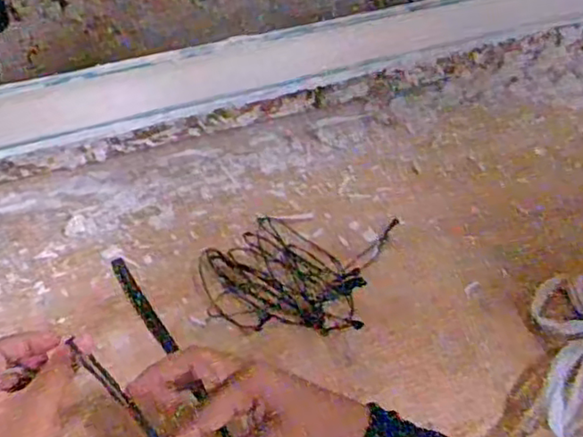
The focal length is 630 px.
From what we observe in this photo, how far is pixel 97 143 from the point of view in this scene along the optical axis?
63.8 centimetres

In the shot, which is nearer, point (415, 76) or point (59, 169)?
point (59, 169)

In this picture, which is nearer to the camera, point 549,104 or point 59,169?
point 59,169

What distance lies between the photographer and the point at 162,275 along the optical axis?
56.7 centimetres

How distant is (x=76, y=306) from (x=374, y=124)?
375 mm

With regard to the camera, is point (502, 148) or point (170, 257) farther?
point (502, 148)

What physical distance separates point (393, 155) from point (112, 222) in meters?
0.30

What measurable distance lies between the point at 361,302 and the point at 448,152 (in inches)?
9.00

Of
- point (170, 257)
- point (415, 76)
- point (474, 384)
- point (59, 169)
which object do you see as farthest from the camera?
point (415, 76)

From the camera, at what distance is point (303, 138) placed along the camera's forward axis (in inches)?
27.42

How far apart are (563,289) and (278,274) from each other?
25.3 centimetres

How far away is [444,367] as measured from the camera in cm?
52.1

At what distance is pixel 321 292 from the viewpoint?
553 mm

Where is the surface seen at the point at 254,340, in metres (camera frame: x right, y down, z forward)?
(-0.030, 0.100, 0.524)

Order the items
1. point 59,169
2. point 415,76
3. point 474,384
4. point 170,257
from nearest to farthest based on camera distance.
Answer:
point 474,384 → point 170,257 → point 59,169 → point 415,76

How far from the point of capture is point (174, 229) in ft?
1.99

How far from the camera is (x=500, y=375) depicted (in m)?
0.51

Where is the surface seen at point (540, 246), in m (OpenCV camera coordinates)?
(0.236, 0.026, 0.592)

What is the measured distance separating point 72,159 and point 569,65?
2.033ft

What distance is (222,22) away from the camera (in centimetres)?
107.6

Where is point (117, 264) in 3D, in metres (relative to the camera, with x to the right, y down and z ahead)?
(-0.156, 0.041, 0.577)

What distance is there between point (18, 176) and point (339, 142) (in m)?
0.33

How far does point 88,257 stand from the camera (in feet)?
1.91
